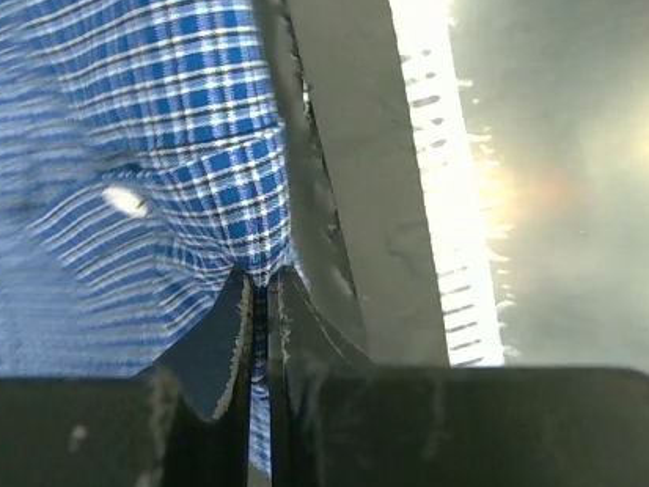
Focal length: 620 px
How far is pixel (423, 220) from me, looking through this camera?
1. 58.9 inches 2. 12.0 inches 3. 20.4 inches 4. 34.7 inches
2. 12.0 inches
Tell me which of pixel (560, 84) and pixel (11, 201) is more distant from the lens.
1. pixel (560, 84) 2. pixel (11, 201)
1. pixel (560, 84)
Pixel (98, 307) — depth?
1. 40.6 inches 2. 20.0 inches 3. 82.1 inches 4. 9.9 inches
4. 9.9 inches
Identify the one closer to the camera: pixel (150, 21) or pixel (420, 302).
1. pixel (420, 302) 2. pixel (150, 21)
2. pixel (150, 21)
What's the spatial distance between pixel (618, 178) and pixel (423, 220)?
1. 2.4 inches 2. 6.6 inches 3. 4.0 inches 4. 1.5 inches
3. 4.0 inches
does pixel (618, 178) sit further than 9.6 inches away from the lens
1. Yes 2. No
1. Yes
